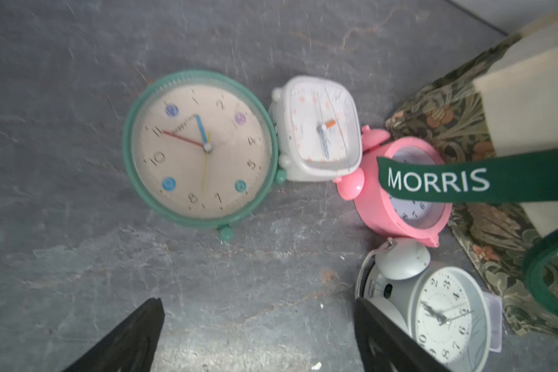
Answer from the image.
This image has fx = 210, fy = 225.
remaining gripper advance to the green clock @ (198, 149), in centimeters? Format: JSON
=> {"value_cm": 10.9}
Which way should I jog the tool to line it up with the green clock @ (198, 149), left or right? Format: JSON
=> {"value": "left"}
